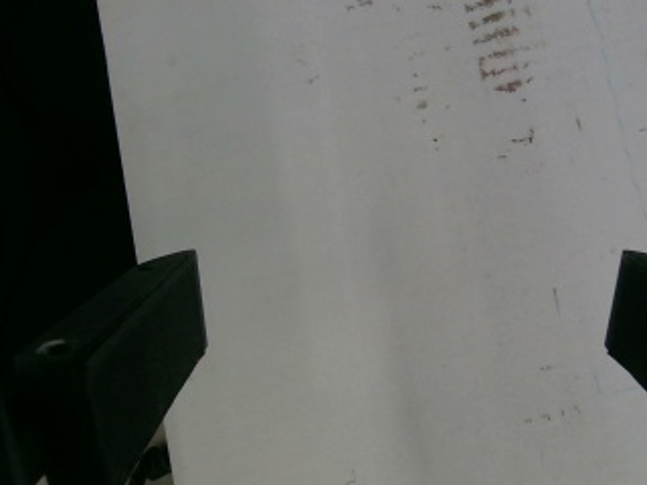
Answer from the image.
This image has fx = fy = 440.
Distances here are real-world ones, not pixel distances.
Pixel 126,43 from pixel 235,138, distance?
9.1 centimetres
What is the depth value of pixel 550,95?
25.3 centimetres
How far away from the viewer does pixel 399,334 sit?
25.2 centimetres
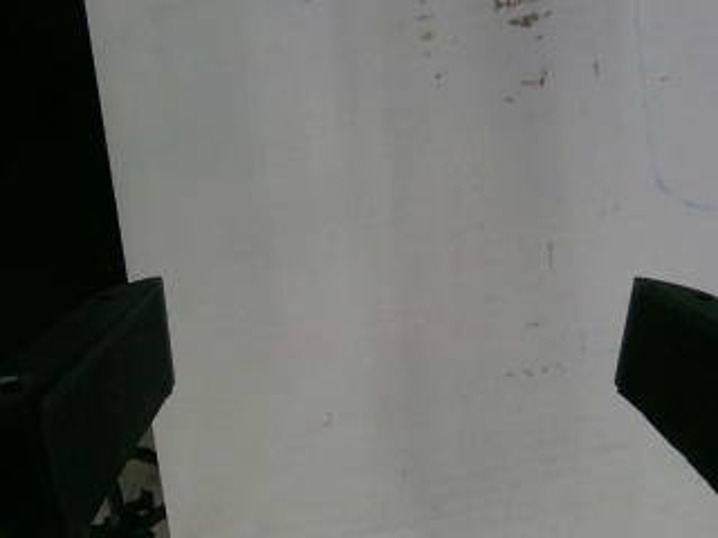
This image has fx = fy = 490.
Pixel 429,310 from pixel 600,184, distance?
11.8 centimetres
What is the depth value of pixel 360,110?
27.0 centimetres
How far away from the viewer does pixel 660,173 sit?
27.4 centimetres
